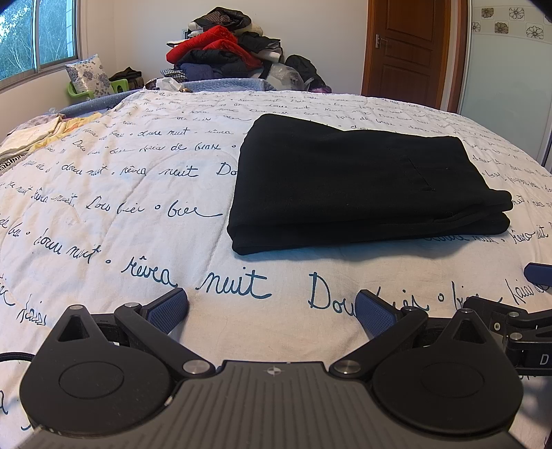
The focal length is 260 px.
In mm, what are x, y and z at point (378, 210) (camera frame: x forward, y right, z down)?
(160, 69, -15)

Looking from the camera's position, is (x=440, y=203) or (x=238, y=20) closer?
(x=440, y=203)

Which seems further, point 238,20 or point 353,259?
point 238,20

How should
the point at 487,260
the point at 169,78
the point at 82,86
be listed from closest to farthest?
the point at 487,260 < the point at 169,78 < the point at 82,86

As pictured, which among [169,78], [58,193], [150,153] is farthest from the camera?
[169,78]

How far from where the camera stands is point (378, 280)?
0.15 m

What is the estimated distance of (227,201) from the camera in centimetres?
21.6

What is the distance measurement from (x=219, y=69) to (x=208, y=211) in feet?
5.52

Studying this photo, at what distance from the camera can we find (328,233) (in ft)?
0.54

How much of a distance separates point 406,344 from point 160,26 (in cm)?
289.5

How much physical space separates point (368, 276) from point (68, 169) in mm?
383

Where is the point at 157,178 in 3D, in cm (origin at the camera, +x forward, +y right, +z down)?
(24.9, -12.4, -5.8)

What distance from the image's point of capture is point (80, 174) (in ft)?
0.85

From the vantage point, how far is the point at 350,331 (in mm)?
126

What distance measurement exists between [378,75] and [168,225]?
98.46 inches

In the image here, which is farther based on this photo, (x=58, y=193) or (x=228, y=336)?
(x=58, y=193)

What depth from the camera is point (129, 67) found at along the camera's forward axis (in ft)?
6.45

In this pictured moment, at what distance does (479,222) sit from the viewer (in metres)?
0.18

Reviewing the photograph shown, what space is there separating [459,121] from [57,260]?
883 mm

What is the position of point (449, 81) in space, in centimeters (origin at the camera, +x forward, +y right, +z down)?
(172.2, 168.4, -145.8)

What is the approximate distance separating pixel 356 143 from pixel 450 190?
0.352 feet

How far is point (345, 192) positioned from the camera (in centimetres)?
17.3

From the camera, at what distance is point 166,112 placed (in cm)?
47.9
